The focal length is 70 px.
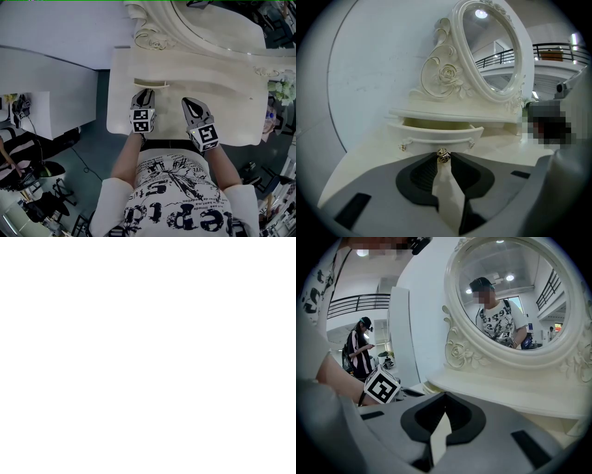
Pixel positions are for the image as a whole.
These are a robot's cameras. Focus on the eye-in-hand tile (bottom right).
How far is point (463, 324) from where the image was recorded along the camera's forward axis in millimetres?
249

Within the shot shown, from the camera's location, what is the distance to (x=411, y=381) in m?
0.90

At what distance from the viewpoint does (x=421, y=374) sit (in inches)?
34.38

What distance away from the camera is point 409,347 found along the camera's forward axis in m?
0.86

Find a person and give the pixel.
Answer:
(361, 347)

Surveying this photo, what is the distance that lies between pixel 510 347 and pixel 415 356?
95.3 centimetres

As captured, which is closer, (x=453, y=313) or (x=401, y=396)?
(x=401, y=396)

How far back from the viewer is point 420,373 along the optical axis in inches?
34.25

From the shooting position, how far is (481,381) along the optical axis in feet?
0.74

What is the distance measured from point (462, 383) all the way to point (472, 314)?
10.43 inches

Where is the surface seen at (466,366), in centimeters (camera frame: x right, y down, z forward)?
(9.2, 4.5, 29.2)

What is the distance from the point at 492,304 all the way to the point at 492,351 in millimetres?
172

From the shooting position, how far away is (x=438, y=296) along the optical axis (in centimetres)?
37.5

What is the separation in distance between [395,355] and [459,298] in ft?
2.82

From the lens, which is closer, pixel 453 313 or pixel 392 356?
pixel 453 313

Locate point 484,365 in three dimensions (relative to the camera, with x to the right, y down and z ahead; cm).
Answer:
(14.4, 3.3, 23.8)

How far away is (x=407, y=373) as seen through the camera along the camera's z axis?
0.85 m
